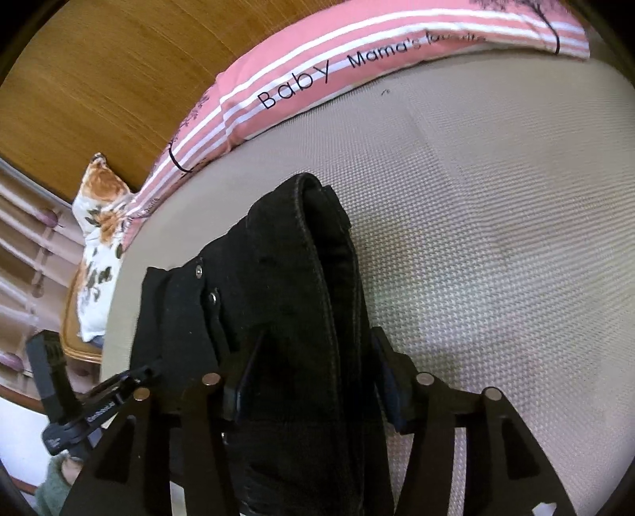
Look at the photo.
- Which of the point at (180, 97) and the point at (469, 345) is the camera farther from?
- The point at (180, 97)
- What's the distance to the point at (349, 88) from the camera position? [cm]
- 24.4 cm
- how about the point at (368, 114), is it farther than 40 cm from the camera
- No
